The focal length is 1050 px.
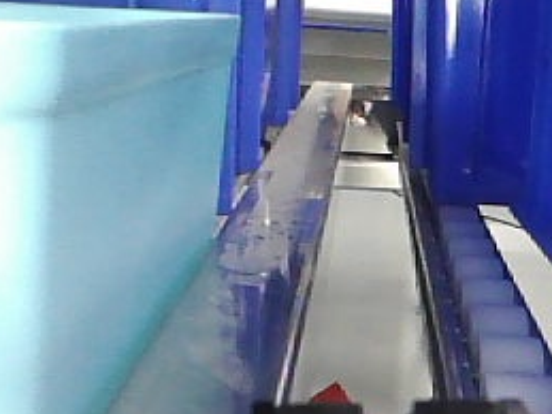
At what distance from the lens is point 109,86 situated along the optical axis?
22.7cm

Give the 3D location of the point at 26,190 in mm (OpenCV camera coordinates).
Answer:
(-48, -3, 209)

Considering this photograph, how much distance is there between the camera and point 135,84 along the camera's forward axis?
0.249 metres

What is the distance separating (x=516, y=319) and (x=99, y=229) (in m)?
0.233

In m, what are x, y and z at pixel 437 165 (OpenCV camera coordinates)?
(0.097, -0.025, 0.624)

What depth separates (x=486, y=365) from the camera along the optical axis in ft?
1.239

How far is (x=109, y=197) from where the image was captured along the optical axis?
9.73 inches

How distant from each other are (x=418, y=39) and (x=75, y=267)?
39.0 cm

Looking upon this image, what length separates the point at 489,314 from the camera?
43.0cm

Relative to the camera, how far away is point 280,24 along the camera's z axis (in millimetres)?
675

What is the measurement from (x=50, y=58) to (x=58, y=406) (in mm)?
78

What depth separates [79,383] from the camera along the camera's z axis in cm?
24.5

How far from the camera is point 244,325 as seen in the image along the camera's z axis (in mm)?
329

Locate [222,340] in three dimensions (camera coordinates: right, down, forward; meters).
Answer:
(-0.015, 0.039, 0.313)

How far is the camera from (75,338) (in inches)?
9.42
